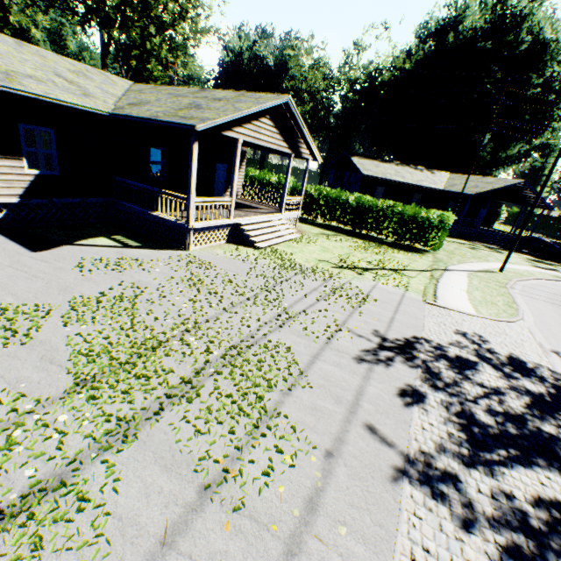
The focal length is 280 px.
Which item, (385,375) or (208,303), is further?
(208,303)

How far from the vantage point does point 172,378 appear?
500 cm

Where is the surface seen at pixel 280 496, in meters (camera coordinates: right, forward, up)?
(-0.01, 3.52, -2.71)

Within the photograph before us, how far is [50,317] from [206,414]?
4.22 m

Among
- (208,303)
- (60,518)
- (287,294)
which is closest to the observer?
(60,518)

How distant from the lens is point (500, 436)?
5016 mm

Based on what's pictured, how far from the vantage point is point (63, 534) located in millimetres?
2846

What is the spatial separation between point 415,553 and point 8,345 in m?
6.96

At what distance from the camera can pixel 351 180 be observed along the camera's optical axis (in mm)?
33250

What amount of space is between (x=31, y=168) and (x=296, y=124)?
1464 cm

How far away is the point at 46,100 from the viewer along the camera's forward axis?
8867mm

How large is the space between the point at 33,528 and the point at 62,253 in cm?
829

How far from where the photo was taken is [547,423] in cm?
550

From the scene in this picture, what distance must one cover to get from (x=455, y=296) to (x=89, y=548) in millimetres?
12791

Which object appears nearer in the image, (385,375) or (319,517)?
(319,517)

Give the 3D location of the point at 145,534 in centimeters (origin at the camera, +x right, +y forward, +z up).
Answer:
(-143, 296, -268)

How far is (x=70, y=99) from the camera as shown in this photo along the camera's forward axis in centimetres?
957

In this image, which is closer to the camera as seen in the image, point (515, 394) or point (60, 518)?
point (60, 518)

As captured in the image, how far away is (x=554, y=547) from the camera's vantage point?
3469 mm

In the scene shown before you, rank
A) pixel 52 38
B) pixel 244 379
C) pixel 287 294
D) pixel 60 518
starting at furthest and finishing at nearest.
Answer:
pixel 52 38 → pixel 287 294 → pixel 244 379 → pixel 60 518

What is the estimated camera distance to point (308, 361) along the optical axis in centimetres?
611

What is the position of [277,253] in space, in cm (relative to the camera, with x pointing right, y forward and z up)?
(-14, 1309, 125)

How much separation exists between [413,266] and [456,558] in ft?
45.0
